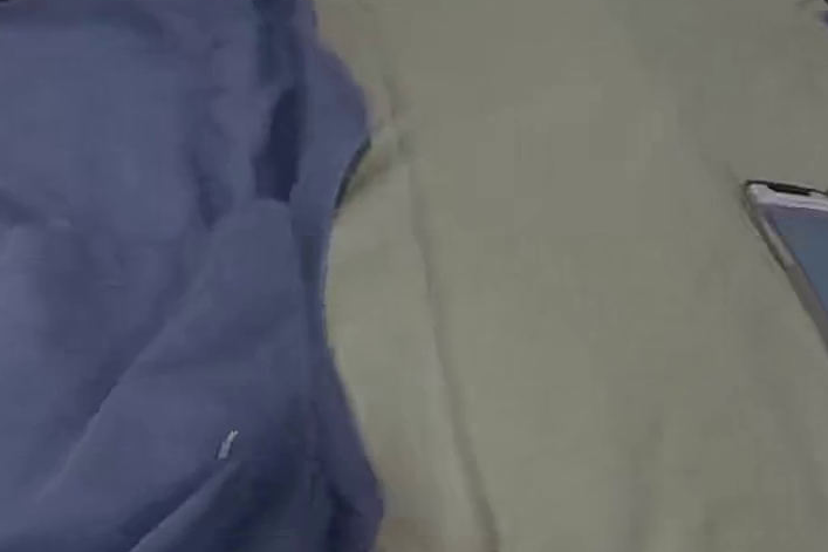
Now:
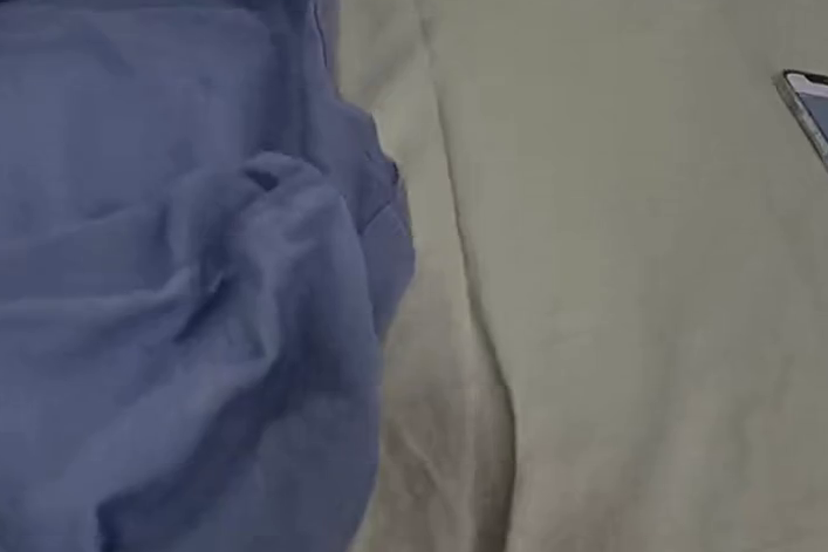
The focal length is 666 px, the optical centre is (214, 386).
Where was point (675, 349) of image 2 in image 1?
[649, 466]
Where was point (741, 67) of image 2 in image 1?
[704, 177]
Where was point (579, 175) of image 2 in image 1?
[555, 293]
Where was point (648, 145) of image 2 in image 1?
[621, 261]
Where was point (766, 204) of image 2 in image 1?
[734, 315]
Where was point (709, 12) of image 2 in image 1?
[676, 120]
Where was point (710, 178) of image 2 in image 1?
[680, 292]
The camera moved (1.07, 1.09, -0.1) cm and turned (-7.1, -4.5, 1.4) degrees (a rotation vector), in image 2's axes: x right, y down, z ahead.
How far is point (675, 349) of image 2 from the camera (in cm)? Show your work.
In image 1: (649, 466)
Lens distortion: too large to triangulate
Depth ≈ 16.7 cm
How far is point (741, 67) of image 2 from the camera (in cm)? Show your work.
In image 1: (704, 177)
Lens distortion: too large to triangulate
Depth ≈ 22.5 cm
